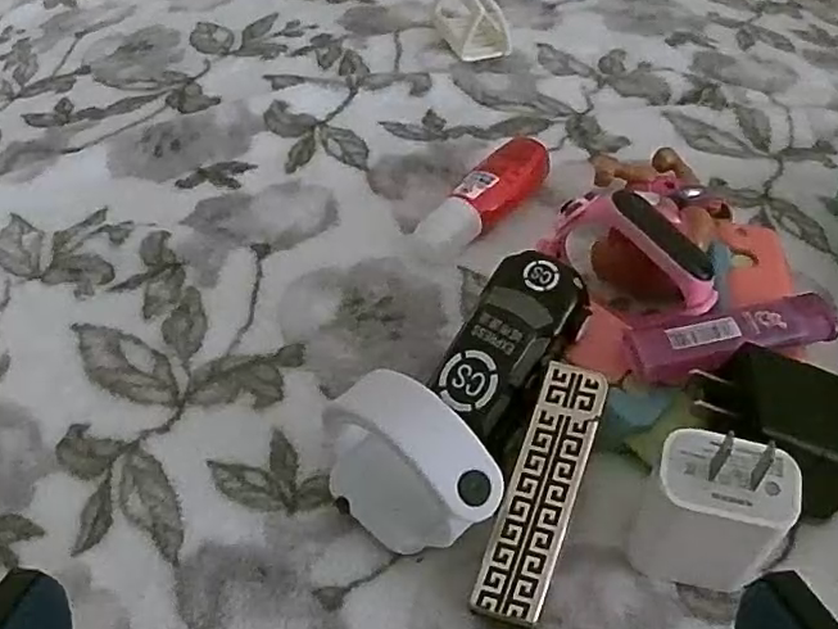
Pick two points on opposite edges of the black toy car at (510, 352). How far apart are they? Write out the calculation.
Actual size ~ 3.0 cm
Opposite edges: (462, 325), (546, 372)
Apparent size = sqrt((546 - 462)**2 + (372 - 325)**2) = 96 px
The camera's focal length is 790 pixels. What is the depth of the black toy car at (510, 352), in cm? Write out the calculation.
Distance from the camera = focal length * actual size / apparent size = 790 * 3.0 / 96 = 24.7 cm
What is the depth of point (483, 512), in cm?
20.6
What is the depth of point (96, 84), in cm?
41.6
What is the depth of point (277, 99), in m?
0.375
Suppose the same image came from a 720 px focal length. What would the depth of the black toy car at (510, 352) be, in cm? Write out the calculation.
Distance from the camera = focal length * actual size / apparent size = 720 * 3.0 / 96 = 22.5 cm
